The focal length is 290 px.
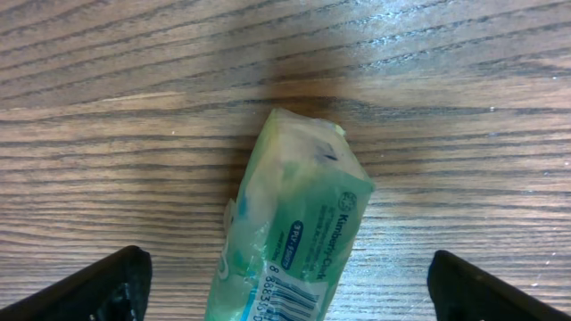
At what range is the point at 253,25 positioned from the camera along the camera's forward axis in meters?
0.097

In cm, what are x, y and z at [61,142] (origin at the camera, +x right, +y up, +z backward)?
(-9.3, 0.8, -11.9)

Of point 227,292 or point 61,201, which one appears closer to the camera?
point 227,292

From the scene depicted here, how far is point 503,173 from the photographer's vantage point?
0.338 feet

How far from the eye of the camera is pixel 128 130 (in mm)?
114

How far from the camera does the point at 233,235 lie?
0.227 ft

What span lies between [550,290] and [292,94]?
12.9 centimetres

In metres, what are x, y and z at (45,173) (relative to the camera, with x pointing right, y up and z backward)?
(-0.104, -0.005, -0.124)

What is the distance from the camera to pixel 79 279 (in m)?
0.070

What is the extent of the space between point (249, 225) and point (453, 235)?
8.9 cm

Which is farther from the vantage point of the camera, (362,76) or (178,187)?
(178,187)

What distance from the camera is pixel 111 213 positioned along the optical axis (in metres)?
0.127

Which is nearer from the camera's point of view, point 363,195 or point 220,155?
point 363,195

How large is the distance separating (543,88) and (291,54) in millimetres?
83

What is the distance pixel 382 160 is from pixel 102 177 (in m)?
0.114

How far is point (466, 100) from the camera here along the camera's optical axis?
0.319 ft

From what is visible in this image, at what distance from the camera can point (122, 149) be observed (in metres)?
0.117
